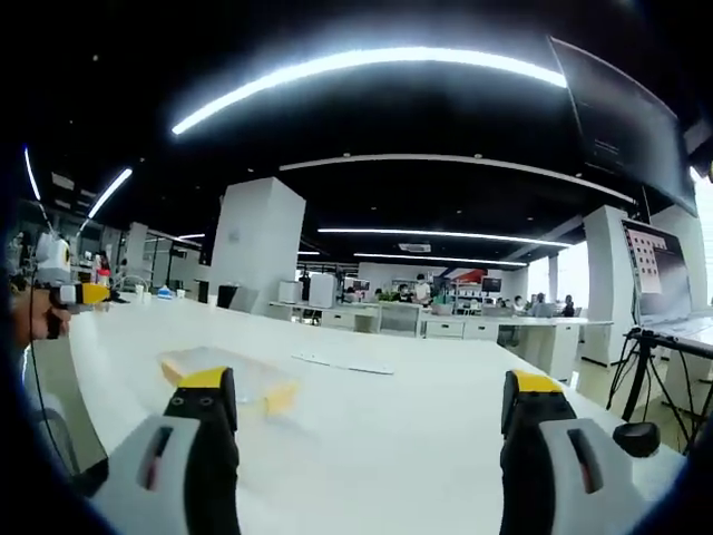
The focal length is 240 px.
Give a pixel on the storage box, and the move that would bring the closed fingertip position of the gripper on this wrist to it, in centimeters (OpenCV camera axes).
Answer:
(252,379), offset (-15.7, 7.8, 12.0)

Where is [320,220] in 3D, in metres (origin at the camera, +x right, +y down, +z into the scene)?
(-1.069, -1.150, 5.018)

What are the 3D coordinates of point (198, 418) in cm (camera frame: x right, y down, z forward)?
(-6.2, 5.3, 5.7)

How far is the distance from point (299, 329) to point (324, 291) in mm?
1654

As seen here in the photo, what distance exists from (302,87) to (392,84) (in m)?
0.85

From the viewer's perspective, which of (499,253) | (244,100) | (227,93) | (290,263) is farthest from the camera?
(499,253)

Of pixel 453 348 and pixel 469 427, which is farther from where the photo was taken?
pixel 453 348

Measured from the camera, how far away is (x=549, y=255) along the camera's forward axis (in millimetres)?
4708

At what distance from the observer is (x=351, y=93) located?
1761 millimetres

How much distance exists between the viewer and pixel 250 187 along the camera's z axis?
3.18 meters

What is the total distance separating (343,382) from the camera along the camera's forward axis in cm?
47.7

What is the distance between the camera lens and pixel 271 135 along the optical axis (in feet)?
7.71

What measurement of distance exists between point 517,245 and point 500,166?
3009 millimetres

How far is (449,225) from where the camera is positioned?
463.4cm

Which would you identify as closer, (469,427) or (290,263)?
(469,427)

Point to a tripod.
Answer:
(638,379)

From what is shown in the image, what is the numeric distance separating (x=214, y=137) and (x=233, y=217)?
1321 millimetres

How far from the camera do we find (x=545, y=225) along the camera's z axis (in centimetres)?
379.3

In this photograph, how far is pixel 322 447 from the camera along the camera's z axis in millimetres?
231
